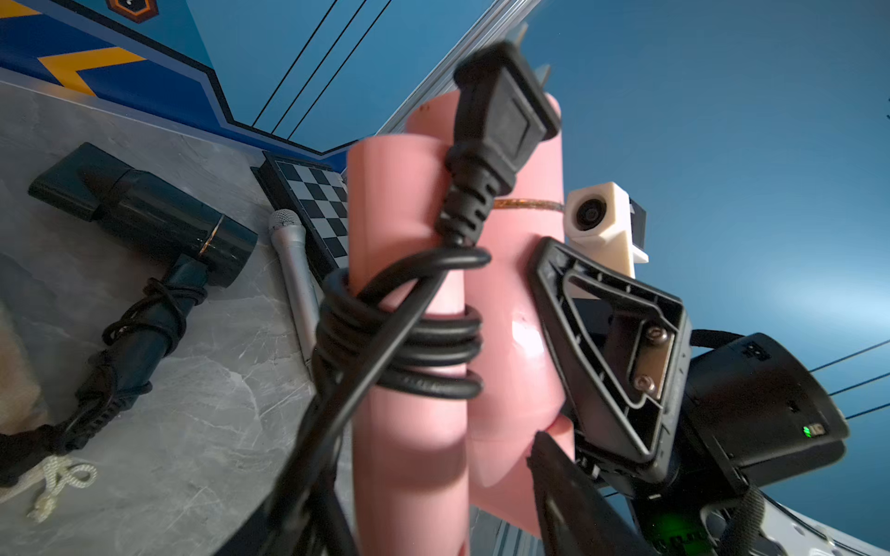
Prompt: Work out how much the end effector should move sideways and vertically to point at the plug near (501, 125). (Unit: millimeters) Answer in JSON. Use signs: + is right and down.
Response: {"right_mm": 16, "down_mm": -84}

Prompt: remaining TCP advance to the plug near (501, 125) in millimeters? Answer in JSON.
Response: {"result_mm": 19}

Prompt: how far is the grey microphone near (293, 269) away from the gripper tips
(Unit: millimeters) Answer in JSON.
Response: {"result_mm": 382}

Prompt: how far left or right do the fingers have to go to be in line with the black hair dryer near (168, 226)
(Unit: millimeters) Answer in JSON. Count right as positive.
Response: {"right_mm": -250}

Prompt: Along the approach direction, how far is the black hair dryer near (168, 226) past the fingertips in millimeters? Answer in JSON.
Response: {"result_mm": 217}

